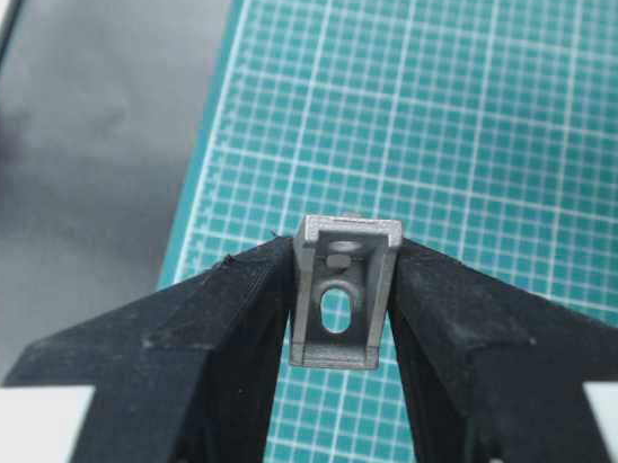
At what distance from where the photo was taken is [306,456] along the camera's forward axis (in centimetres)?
36.0

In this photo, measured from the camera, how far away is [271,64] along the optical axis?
16.43 inches

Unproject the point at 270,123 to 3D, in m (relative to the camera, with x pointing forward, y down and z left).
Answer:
(0.408, -0.060, 0.022)

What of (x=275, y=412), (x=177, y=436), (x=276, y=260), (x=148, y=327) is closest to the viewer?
(x=177, y=436)

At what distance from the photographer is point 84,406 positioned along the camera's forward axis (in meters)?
0.069

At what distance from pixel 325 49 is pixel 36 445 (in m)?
0.377

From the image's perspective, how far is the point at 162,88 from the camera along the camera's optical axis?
1.370 ft

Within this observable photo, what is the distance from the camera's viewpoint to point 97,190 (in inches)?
15.89

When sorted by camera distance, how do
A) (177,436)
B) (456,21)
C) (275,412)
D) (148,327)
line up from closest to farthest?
(177,436), (148,327), (275,412), (456,21)

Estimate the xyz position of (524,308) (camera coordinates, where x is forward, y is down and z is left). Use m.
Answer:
(0.093, 0.010, -0.028)

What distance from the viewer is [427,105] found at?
409 mm

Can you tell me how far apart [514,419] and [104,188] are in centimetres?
36.2

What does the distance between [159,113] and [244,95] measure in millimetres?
49

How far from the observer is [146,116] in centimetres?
41.4

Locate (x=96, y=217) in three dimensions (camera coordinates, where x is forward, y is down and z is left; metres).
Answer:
(0.400, -0.007, 0.115)

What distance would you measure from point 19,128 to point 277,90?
0.146 metres

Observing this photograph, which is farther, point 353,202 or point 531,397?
point 353,202

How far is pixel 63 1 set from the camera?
0.432m

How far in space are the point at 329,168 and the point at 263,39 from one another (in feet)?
0.286

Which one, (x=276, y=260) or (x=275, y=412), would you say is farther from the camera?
(x=275, y=412)

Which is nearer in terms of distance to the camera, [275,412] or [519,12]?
[275,412]

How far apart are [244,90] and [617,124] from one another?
0.209m

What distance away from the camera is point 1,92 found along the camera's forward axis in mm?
419
